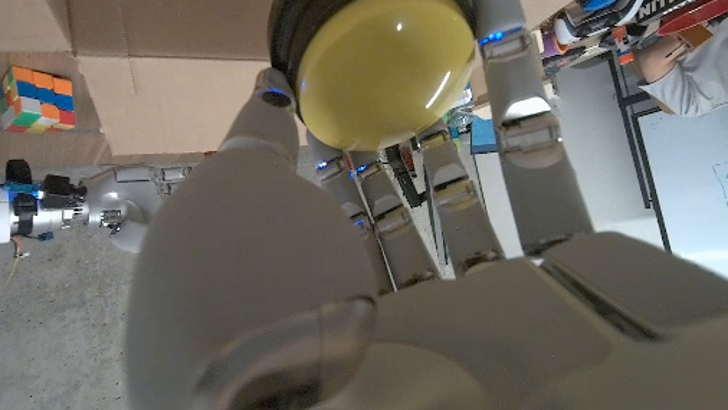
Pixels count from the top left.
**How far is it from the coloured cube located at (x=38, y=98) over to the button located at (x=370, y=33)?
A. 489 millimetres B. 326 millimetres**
A

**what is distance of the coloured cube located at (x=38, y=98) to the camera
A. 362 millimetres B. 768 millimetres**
A

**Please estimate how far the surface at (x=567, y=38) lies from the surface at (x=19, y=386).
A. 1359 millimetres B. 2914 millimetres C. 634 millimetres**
A

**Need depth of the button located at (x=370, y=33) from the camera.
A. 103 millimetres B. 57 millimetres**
A

